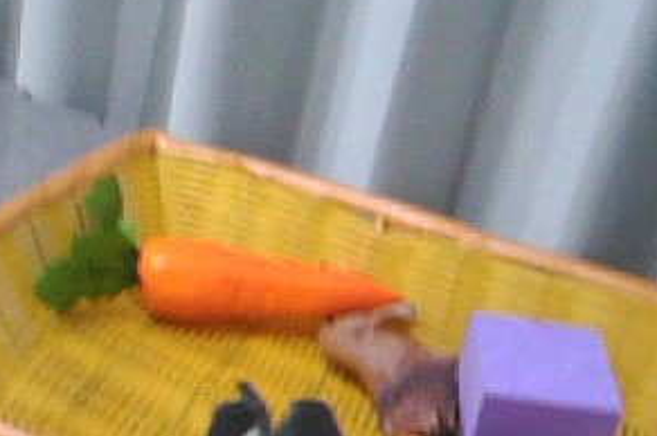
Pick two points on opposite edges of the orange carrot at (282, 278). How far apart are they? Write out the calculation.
Real size: about 12.3 cm
Edges: (140, 278), (374, 278)
Apparent size = 374 - 140 = 234 px
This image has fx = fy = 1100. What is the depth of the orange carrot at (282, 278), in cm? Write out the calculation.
Distance from the camera = focal length * real size / apparent size = 1100 * 12.3 / 234 = 57.8 cm
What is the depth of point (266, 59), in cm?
80.4
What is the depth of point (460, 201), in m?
0.80
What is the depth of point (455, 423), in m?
0.50
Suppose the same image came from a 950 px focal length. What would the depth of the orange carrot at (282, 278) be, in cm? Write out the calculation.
Distance from the camera = focal length * real size / apparent size = 950 * 12.3 / 234 = 49.9 cm
